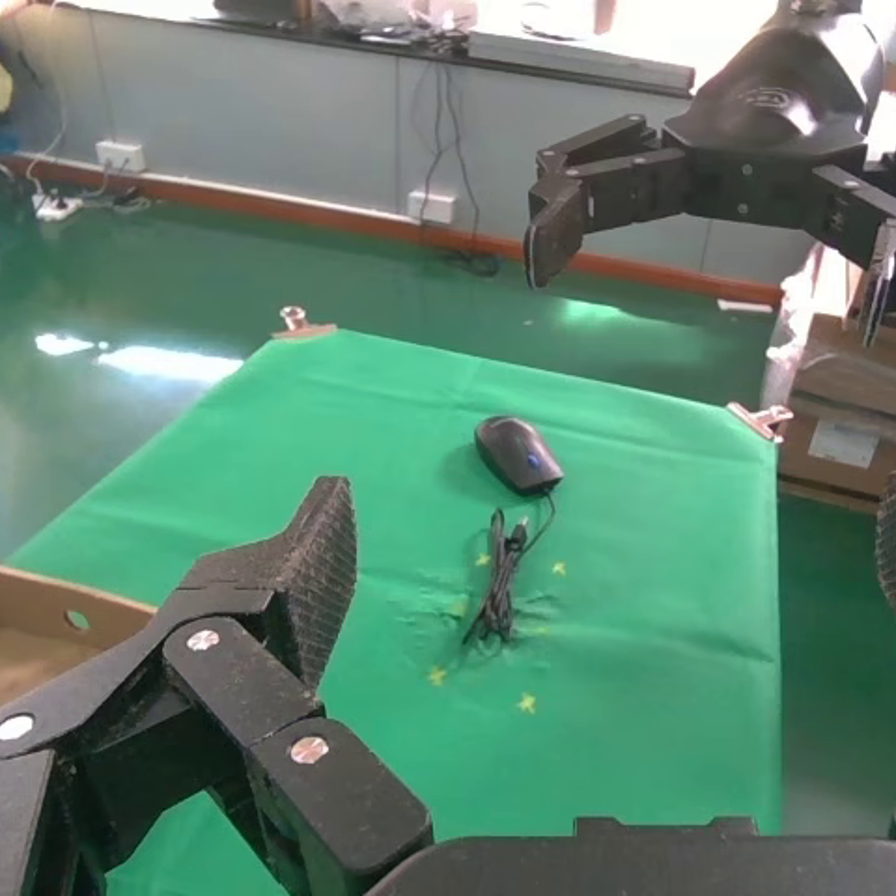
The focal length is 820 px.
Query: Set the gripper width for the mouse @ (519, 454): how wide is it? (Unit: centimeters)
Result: 6.0 centimeters
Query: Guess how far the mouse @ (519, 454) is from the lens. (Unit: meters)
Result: 0.761 meters
